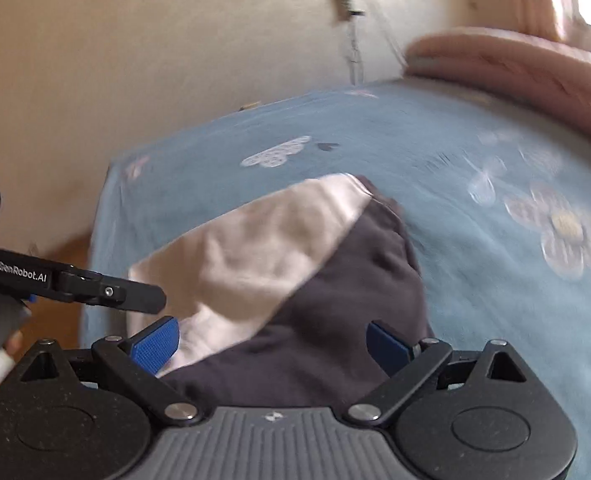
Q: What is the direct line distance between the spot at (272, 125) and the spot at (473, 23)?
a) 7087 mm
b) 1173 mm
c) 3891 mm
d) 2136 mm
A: d
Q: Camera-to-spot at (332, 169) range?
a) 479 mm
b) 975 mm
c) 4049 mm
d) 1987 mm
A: a
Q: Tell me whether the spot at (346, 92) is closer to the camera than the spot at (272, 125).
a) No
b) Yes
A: a
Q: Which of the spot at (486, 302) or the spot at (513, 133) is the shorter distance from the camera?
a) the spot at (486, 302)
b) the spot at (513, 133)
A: a
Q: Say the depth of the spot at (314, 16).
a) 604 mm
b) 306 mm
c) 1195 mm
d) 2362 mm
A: c
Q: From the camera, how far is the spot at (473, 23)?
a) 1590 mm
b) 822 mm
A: a
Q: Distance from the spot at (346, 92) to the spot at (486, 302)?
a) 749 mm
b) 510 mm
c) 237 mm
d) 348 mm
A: a
